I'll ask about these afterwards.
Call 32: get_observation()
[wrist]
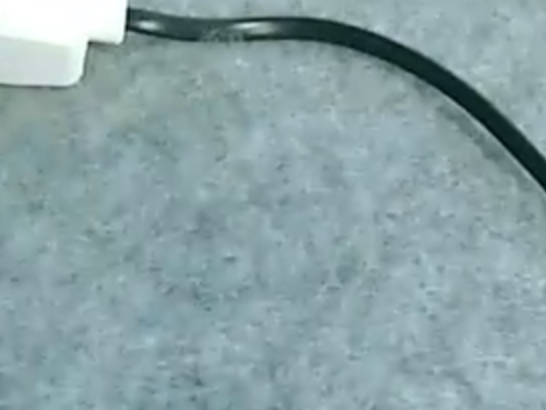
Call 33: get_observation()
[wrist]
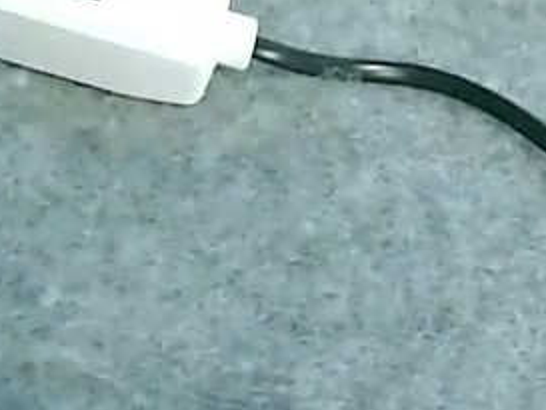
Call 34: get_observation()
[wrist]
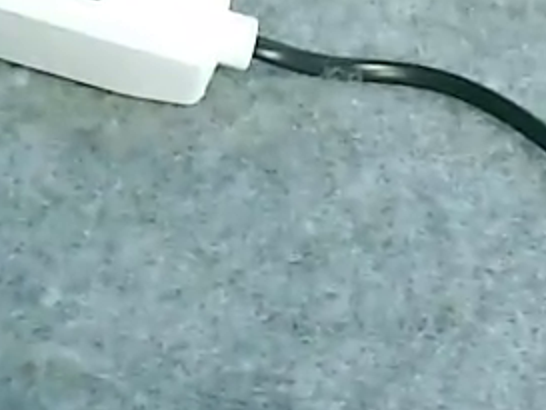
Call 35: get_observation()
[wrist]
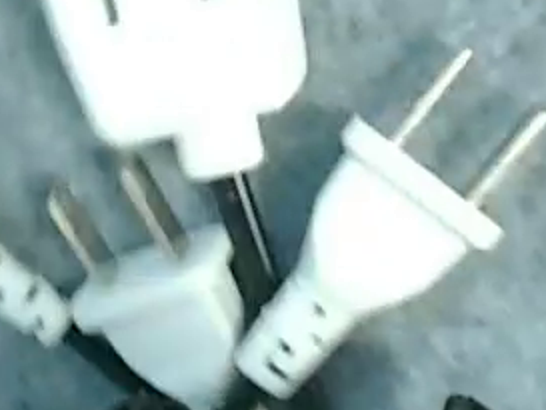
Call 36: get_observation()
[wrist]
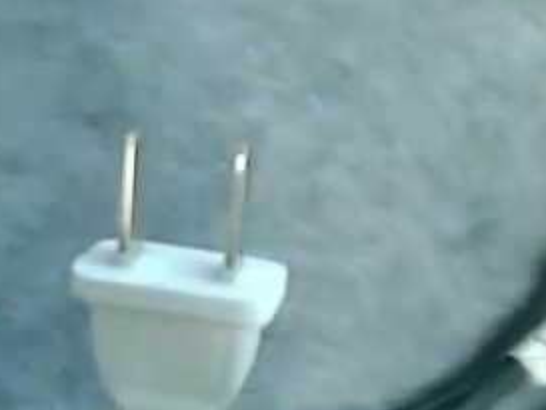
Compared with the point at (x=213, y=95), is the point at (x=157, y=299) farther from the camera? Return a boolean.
False
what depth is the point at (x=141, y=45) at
Roughly 21.8 cm.
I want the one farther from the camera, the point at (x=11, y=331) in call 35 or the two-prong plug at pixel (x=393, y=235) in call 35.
The point at (x=11, y=331) in call 35.
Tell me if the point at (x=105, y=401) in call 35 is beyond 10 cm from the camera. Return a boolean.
True
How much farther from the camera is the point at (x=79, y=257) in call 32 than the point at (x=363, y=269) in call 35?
5.3 cm.
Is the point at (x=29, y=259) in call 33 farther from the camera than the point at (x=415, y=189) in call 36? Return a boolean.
False
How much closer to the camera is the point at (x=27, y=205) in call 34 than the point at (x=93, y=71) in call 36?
3.0 cm.
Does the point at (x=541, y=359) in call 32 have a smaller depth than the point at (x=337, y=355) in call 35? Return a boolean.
False
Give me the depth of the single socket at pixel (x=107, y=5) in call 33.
Roughly 19.1 cm.
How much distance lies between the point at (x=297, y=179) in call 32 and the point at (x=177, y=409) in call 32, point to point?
Roughly 5.9 cm.
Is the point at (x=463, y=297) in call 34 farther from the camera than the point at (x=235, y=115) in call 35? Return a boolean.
True
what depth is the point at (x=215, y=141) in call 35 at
Roughly 13.0 cm.
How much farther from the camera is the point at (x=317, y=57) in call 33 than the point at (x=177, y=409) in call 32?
4.7 cm.
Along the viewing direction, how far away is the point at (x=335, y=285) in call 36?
Roughly 20.3 cm.
